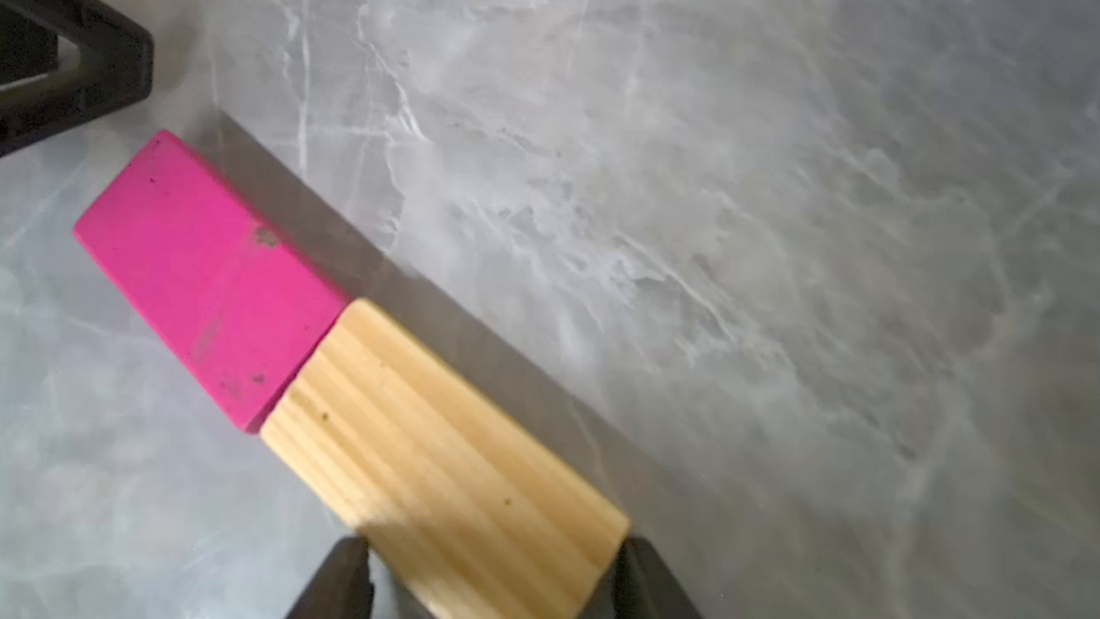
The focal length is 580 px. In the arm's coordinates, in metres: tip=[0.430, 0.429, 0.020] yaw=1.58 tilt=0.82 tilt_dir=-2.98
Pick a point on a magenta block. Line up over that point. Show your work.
Magenta block: pixel (210, 273)
Where the gripper would land: (496, 572)
Gap right in the picture ≈ -0.056 m
Gap up in the picture ≈ 0.049 m
Picture right, in the arm's axes = (cos(yaw), sin(yaw)) = (cos(1.58), sin(1.58)) = (-0.009, 1.000)
Picture up, in the arm's axes = (-sin(yaw), cos(yaw)) = (-1.000, -0.009)
Move = gap right × picture right + gap up × picture up = -0.056 × (-0.009, 1.000) + 0.049 × (-1.000, -0.009) = (-0.048, -0.056) m
Target = tip + move = (0.430, 0.429) + (-0.048, -0.056) = (0.382, 0.373) m
Distance to move = √((-0.048)² + (-0.056)²) = 0.074 m
Lined up before moving (within 0.02 m)? 0.074 ≥ 0.02, so no
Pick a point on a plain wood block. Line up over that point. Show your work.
Plain wood block: pixel (448, 477)
Where the gripper would land: (496, 572)
Gap right in the picture ≈ -0.007 m
Gap up in the picture ≈ 0.014 m
Picture right, in the arm's axes = (cos(yaw), sin(yaw)) = (cos(1.58), sin(1.58)) = (-0.009, 1.000)
Picture up, in the arm's axes = (-sin(yaw), cos(yaw)) = (-1.000, -0.009)
Move = gap right × picture right + gap up × picture up = -0.007 × (-0.009, 1.000) + 0.014 × (-1.000, -0.009) = (-0.014, -0.007) m
Target = tip + move = (0.430, 0.429) + (-0.014, -0.007) = (0.416, 0.422) m
Distance to move = √((-0.014)² + (-0.007)²) = 0.016 m
Lined up before moving (within 0.02 m)? 0.016 < 0.02, so yes
